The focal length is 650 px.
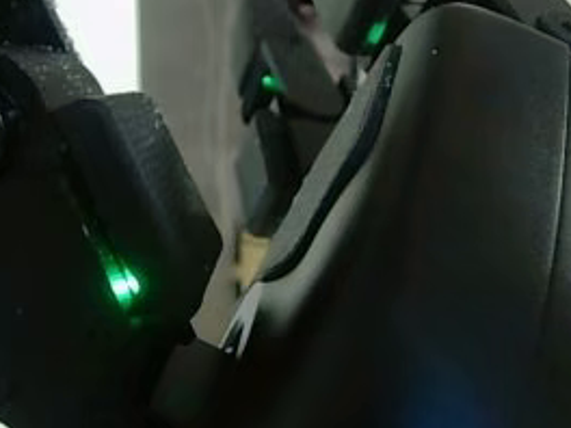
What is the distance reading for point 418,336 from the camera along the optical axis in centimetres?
6.0

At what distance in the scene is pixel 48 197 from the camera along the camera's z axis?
2.79 inches

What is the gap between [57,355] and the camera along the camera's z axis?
2.85 inches

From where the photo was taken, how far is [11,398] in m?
0.073

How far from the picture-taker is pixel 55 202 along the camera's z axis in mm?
71

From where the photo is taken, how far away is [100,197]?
73mm

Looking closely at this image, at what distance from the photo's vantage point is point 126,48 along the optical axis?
54.0cm

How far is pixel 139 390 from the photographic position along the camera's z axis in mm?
74
